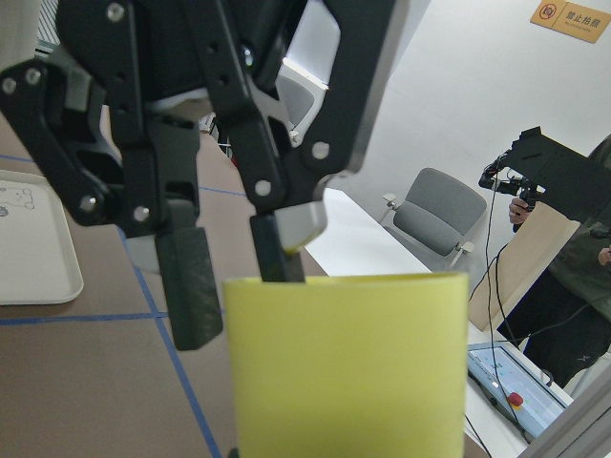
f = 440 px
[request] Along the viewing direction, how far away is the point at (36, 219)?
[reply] Roughly 65.9 cm.
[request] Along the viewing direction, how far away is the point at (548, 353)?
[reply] Roughly 151.7 cm.
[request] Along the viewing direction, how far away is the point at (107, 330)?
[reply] Roughly 54.3 cm.
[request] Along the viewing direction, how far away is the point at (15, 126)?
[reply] Roughly 14.4 cm.
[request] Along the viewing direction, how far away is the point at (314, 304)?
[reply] Roughly 10.9 cm.
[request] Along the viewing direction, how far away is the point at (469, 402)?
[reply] Roughly 95.4 cm.
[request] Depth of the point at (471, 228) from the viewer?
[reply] It's about 262.5 cm away.
